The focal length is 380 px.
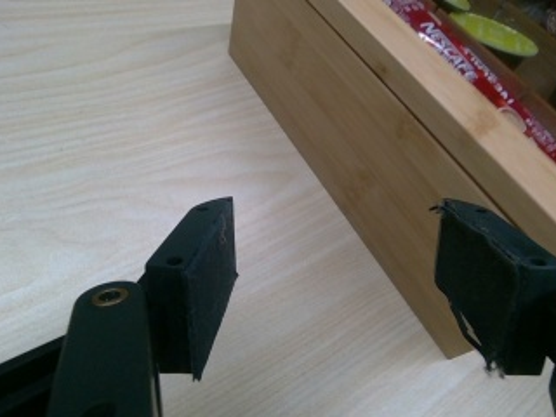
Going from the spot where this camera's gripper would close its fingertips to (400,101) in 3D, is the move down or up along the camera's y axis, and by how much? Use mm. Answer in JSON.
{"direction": "up", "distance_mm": 50}

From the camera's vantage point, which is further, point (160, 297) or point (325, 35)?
point (325, 35)

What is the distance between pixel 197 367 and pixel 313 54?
0.509ft

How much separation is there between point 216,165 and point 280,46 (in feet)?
0.242

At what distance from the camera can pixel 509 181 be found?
11.6 cm

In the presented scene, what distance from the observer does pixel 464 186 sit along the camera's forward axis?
13.2 centimetres

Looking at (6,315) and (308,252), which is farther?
(308,252)

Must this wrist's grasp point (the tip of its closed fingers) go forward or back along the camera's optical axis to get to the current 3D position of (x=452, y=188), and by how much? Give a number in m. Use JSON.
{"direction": "forward", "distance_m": 0.024}

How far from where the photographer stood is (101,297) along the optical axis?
71mm

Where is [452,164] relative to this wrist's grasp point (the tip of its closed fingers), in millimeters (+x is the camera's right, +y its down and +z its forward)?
(46, -24, 21)

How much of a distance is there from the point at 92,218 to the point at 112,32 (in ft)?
0.460

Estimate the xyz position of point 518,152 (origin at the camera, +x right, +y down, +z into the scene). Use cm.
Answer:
(8.3, -2.0, 12.3)

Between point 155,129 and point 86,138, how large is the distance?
34 millimetres

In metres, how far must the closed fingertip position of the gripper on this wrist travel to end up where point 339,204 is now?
0.093

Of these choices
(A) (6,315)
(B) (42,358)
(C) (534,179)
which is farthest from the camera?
(A) (6,315)

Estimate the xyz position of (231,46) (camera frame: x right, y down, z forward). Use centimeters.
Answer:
(-3.0, -10.8, 25.4)

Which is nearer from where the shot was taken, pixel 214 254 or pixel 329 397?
pixel 214 254

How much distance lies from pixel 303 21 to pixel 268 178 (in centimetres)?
8.0

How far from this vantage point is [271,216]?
0.637 ft

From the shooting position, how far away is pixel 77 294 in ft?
0.510

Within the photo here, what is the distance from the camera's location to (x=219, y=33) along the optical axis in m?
0.271

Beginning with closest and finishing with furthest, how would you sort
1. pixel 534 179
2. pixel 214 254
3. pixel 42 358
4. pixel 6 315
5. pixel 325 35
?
pixel 42 358 < pixel 214 254 < pixel 534 179 < pixel 6 315 < pixel 325 35

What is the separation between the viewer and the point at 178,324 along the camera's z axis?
0.073 meters

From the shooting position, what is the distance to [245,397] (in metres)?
0.146

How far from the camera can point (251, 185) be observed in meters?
0.202

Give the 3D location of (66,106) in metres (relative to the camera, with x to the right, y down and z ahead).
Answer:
(-0.111, -0.054, 0.207)
